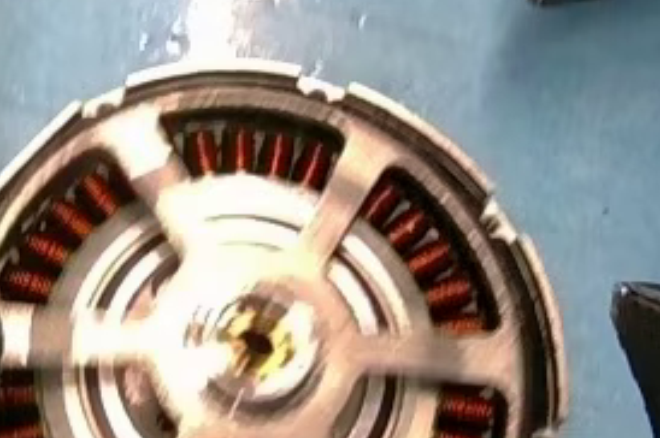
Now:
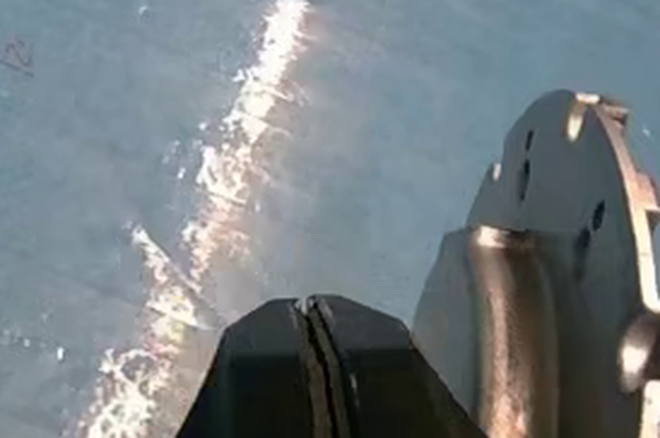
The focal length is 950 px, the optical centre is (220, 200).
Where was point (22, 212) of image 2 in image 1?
out of view
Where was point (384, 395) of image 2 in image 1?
on the gripper
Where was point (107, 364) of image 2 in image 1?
out of view
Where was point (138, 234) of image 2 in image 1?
out of view
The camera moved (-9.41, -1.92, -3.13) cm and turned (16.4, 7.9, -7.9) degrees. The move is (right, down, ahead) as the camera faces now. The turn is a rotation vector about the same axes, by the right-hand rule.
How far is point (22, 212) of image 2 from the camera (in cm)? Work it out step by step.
Match in image 1: out of view, so can't triangulate
Depth by eye ~ 21.4 cm
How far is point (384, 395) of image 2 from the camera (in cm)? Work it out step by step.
Match in image 1: it moves with the camera, so can't triangulate
Depth by eye ~ 7.4 cm
